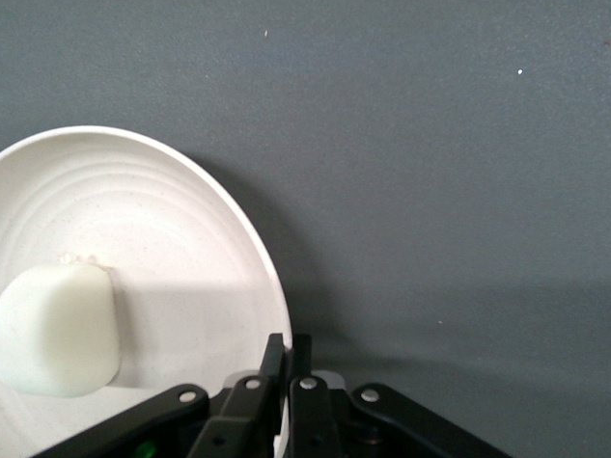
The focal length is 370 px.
[INFO] closer to camera (the surface at (151,426) vs the bun at pixel (58,330)): the surface at (151,426)
[INFO] the surface at (191,364) to the bun at pixel (58,330) dist: 2.3 inches
[INFO] depth of the plate at pixel (170,219): 6.7 inches
[INFO] lens-to-surface at (189,62) distance: 6.9 inches
[INFO] camera-to-surface at (512,314) distance: 6.3 inches
